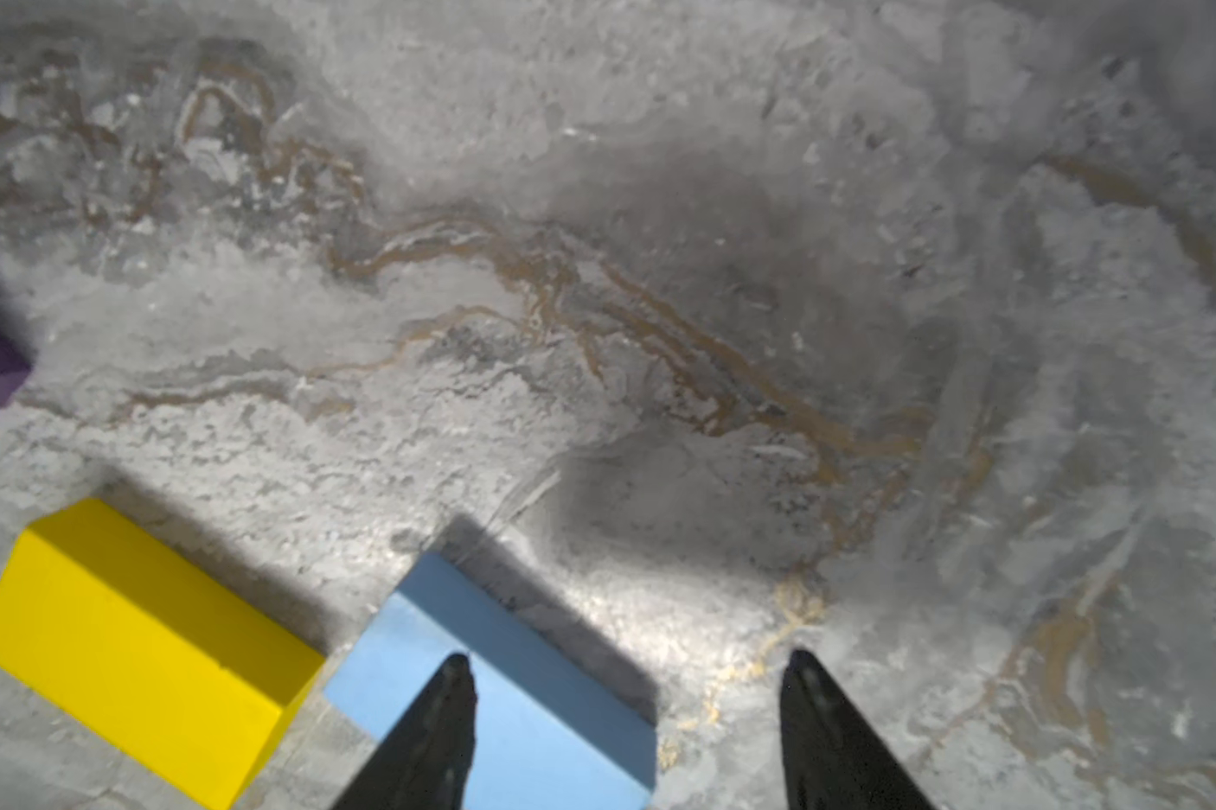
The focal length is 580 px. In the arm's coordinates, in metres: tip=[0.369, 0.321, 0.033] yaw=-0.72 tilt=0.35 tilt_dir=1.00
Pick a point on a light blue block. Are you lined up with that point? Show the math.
Light blue block: pixel (538, 755)
Where the gripper would land: (646, 610)
Offset right in the image ≈ -0.019 m
Offset up in the image ≈ -0.021 m
Image right, in the arm's axes = (cos(yaw), sin(yaw)) = (cos(-0.72), sin(-0.72)) = (0.752, -0.659)
Image up, in the arm's axes = (-sin(yaw), cos(yaw)) = (0.659, 0.752)
Move = offset right · image right + offset up · image up = -0.019 · (0.752, -0.659) + (-0.021) · (0.659, 0.752) = (-0.028, -0.003) m
New position = tip + move = (0.369, 0.321) + (-0.028, -0.003) = (0.341, 0.318) m
Length of the move = √((-0.028)² + (-0.003)²) = 0.028 m
Lined up (within 0.02 m)? 0.028 ≥ 0.02, so no
